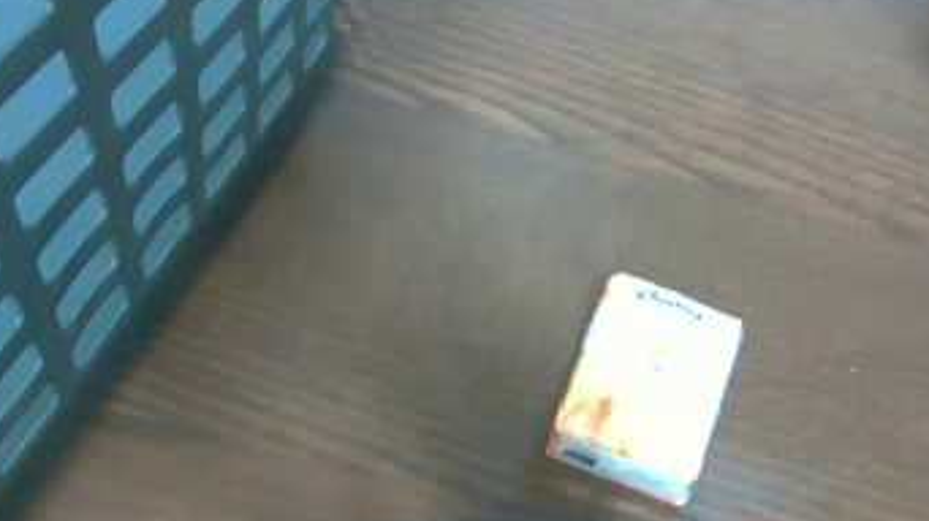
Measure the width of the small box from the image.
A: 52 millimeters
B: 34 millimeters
A
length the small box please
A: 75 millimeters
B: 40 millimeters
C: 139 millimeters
A
